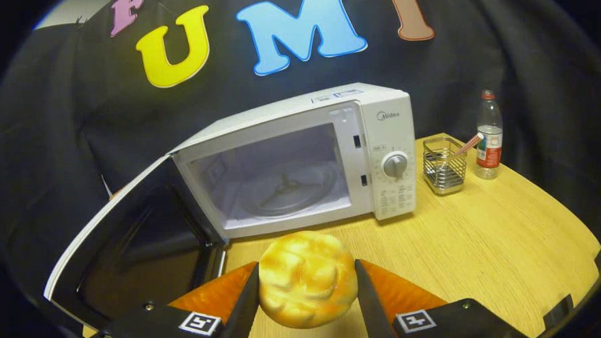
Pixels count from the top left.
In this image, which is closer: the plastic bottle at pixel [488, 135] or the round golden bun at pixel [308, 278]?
round golden bun

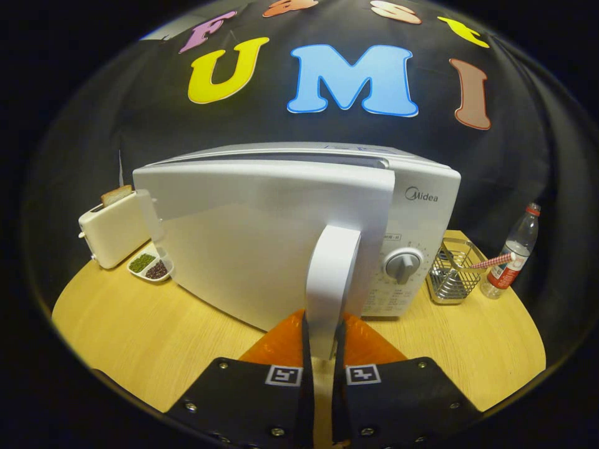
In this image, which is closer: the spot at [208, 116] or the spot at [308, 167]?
spot at [308, 167]

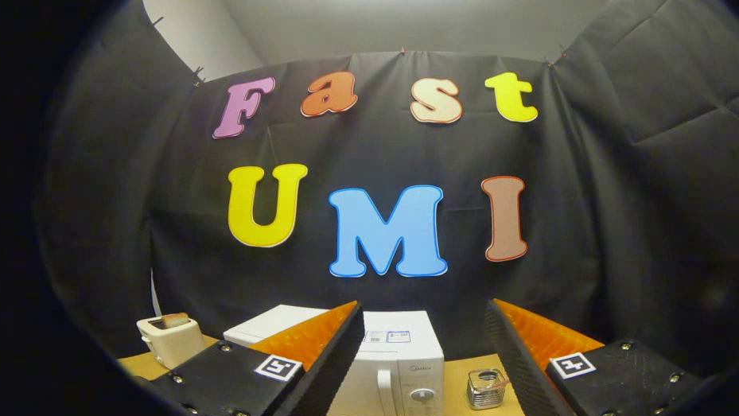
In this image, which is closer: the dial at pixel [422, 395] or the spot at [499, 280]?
dial at pixel [422, 395]

